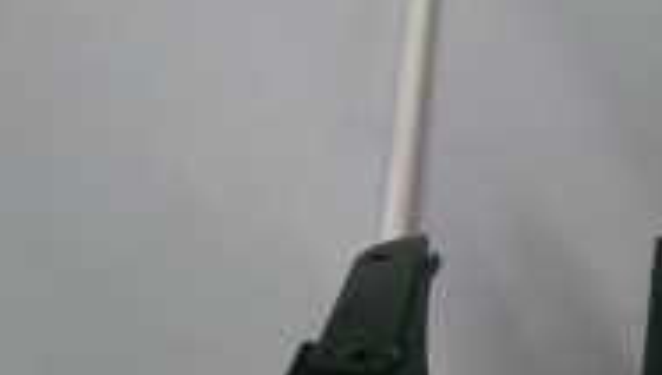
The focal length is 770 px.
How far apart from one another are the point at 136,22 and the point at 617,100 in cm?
10.5

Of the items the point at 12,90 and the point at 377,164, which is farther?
the point at 12,90

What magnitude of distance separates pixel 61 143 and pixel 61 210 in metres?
0.015

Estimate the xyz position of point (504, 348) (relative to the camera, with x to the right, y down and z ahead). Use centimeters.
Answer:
(3.4, 3.1, 14.4)

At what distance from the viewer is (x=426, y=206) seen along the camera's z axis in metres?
0.155

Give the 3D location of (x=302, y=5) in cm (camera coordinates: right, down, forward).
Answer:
(-0.5, -3.9, 17.3)

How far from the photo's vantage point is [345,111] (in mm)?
164

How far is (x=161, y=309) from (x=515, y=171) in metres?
0.077

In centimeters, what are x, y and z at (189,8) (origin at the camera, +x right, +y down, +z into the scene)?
(-3.0, -3.9, 17.8)

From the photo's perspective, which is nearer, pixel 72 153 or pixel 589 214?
pixel 589 214

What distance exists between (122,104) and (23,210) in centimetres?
3.0

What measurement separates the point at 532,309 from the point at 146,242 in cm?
8.0

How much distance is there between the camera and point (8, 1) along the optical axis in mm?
189

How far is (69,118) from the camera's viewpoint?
17.8 centimetres

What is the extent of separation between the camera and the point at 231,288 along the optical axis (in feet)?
0.525

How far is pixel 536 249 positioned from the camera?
0.147 meters

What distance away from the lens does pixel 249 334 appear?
0.514 feet

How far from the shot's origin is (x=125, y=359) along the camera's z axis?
16.1 cm

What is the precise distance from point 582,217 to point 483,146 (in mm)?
25

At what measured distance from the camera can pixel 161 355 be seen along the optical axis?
16.0cm

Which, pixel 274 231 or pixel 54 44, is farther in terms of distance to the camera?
pixel 54 44
